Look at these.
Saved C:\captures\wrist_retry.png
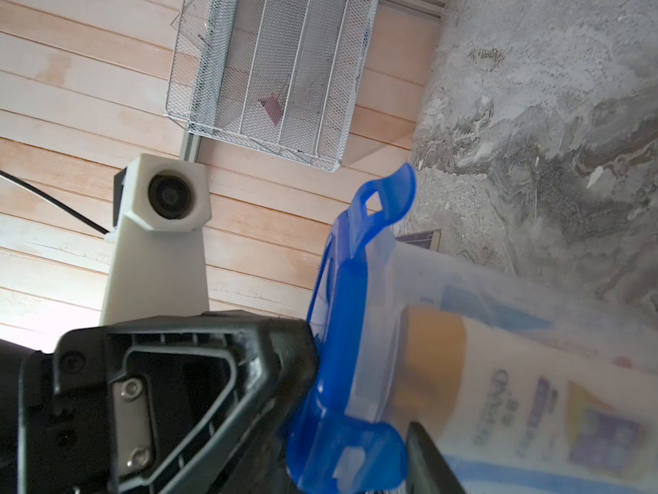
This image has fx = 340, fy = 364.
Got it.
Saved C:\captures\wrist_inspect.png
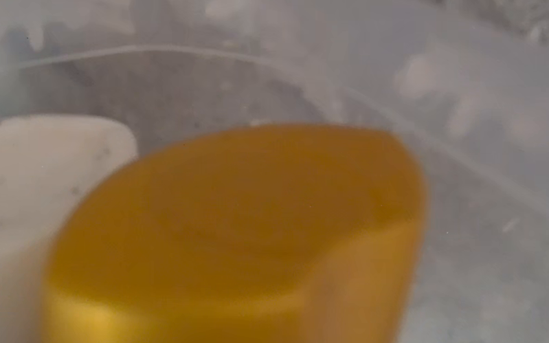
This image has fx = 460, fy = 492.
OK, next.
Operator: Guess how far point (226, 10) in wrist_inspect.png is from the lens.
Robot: 8 cm
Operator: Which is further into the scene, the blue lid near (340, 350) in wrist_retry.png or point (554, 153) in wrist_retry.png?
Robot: point (554, 153) in wrist_retry.png
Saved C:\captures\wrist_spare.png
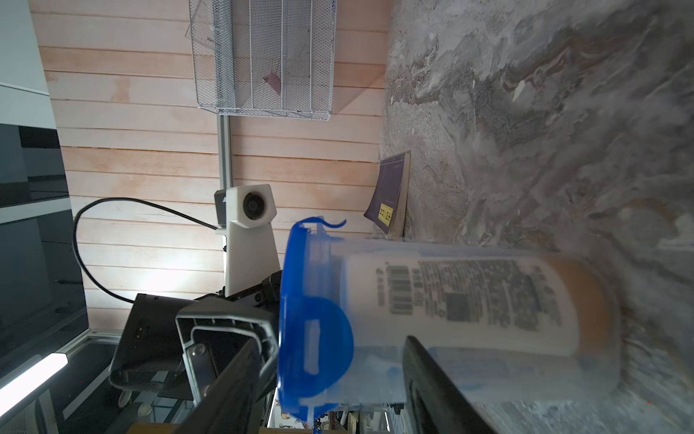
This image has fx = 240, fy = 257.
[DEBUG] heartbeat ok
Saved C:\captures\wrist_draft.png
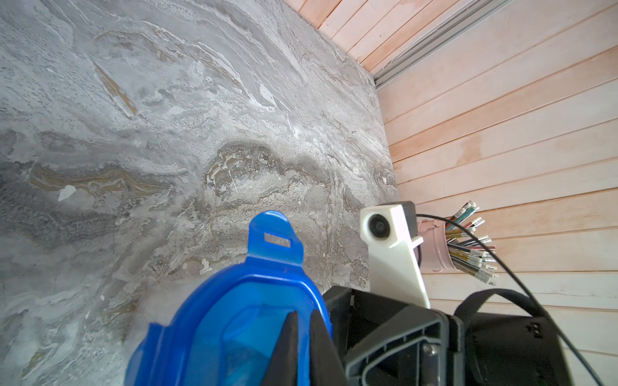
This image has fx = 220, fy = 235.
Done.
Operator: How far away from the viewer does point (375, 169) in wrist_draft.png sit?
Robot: 51 cm
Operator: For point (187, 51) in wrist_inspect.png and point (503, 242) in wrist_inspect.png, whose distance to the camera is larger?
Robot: point (503, 242) in wrist_inspect.png
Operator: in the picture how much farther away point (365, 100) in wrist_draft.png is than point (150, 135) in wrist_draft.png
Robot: 35 cm
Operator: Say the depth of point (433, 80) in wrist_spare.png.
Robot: 30 cm
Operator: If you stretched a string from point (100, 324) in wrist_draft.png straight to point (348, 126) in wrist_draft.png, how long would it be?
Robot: 46 cm
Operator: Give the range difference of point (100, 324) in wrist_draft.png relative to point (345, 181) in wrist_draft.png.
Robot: -25 cm
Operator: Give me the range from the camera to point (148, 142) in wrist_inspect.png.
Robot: 9 cm
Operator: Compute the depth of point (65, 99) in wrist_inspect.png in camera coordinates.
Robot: 7 cm
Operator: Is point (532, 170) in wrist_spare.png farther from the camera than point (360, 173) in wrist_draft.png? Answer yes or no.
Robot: no
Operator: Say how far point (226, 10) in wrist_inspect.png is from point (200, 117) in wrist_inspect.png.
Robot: 2 cm
